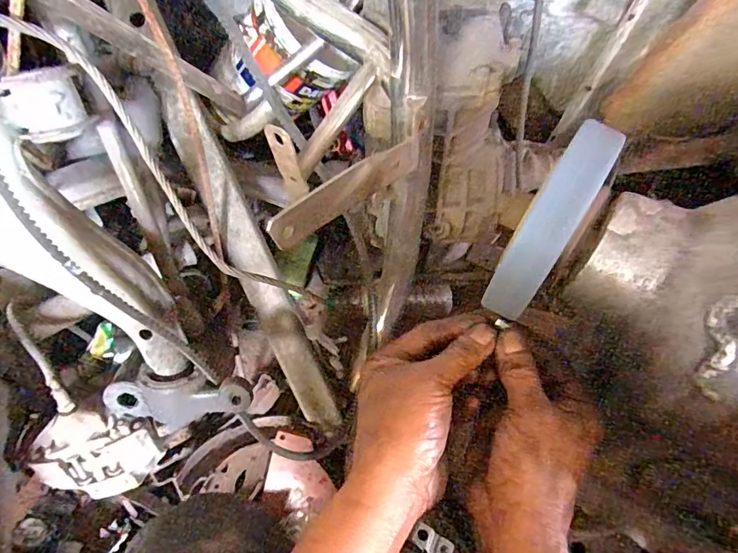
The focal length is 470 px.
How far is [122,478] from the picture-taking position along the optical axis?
54.8 centimetres

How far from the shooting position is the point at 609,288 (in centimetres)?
27.1

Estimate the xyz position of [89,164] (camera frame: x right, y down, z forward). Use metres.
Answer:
(-0.402, -0.161, 0.669)

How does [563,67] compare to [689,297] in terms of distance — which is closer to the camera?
[689,297]

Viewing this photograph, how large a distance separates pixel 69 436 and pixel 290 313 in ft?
0.955

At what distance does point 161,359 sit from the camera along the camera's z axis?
50.0 centimetres

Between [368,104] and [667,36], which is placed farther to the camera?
[667,36]

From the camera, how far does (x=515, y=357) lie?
0.312 meters

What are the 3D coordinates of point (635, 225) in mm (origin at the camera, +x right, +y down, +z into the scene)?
(147, -28, 266)

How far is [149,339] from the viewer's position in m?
0.482

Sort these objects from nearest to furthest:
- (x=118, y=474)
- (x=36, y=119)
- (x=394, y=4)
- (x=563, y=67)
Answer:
(x=36, y=119) → (x=394, y=4) → (x=118, y=474) → (x=563, y=67)

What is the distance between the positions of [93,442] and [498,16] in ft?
2.224

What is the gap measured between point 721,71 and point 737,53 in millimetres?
31

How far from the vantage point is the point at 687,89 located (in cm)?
82.8

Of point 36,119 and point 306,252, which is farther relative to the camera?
point 306,252

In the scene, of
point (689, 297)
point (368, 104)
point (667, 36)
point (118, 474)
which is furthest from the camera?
point (667, 36)

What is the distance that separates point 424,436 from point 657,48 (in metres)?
0.790

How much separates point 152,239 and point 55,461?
0.918 ft

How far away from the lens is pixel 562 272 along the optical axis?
0.300 meters

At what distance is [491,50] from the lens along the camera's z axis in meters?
0.558

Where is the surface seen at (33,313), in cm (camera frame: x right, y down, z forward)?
(-42.6, 4.7, 59.0)

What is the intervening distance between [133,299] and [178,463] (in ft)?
1.040

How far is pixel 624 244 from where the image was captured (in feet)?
0.871
